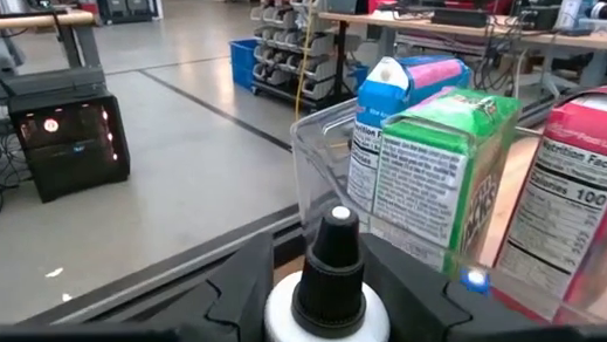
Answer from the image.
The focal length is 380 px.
How far does the camera sit from the tiny white bottle near (328, 323)? In inches, please.

2.8 inches

Camera-to-pixel (407, 187) range? In inches, please.

6.5 inches

the depth at pixel (523, 219)? In inches, please.

8.2 inches

Does pixel (243, 45) lie farther from the camera than pixel (459, 84)? Answer yes or no.

Yes

Need depth of pixel (47, 90) from the camera. In inches, please.

74.8 inches

Find the distance between pixel (339, 303) and the camera. In inches, please.

2.7 inches

Could you estimate how far pixel (263, 161) is from the camera? In inches, please.

93.2 inches

Give the 3D distance separating the tiny white bottle near (328, 323) and pixel (47, 90). In inches, please.

90.9 inches

